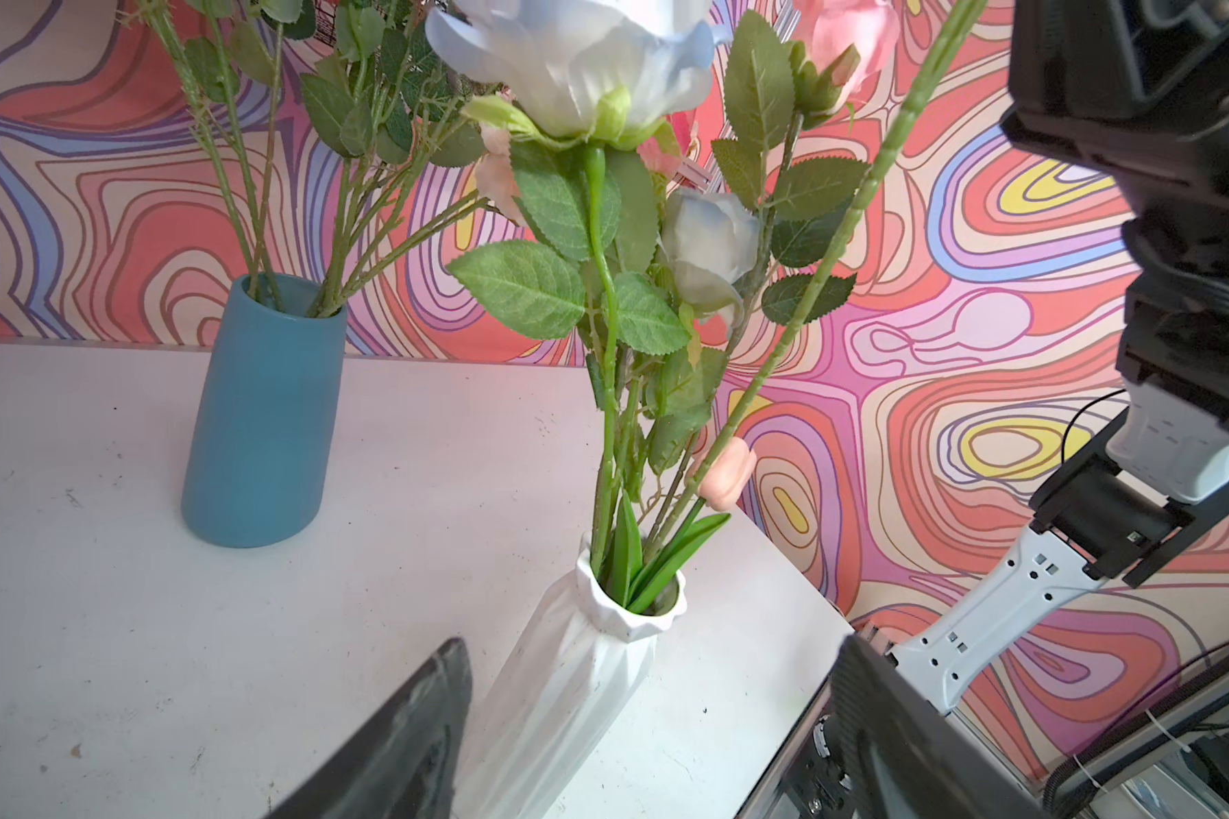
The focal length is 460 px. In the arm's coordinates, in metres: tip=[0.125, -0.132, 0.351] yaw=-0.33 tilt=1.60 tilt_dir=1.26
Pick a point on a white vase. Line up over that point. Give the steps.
White vase: pixel (577, 663)
Spot straight below the gripper: below the image
Offset right in the image ≈ 0.034 m
Offset up in the image ≈ 0.107 m
Image right, in the arm's axes = (cos(yaw), sin(yaw)) = (cos(-0.33), sin(-0.33)) = (0.946, -0.324)
Image up, in the arm's axes = (-sin(yaw), cos(yaw)) = (0.324, 0.946)
Move = offset right * image right + offset up * image up = 0.034 * (0.946, -0.324) + 0.107 * (0.324, 0.946) = (0.067, 0.090) m
Target = tip + move = (0.125, -0.132) + (0.067, 0.090) = (0.192, -0.042) m
Distance to move = sqrt(0.067^2 + 0.090^2) = 0.112 m
Lined up already (within 0.02 m)? 0.112 >= 0.02, so no
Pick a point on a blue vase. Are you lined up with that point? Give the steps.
Blue vase: pixel (253, 489)
Spot straight below the gripper: below the image
Offset right in the image ≈ -0.217 m
Offset up in the image ≈ 0.249 m
Image right, in the arm's axes = (cos(yaw), sin(yaw)) = (cos(-0.33), sin(-0.33)) = (0.946, -0.324)
Image up, in the arm's axes = (-sin(yaw), cos(yaw)) = (0.324, 0.946)
Move = offset right * image right + offset up * image up = -0.217 * (0.946, -0.324) + 0.249 * (0.324, 0.946) = (-0.125, 0.306) m
Target = tip + move = (0.125, -0.132) + (-0.125, 0.306) = (0.000, 0.174) m
Distance to move = sqrt((-0.125)^2 + 0.306^2) = 0.331 m
Lined up (within 0.02 m)? 0.331 >= 0.02, so no
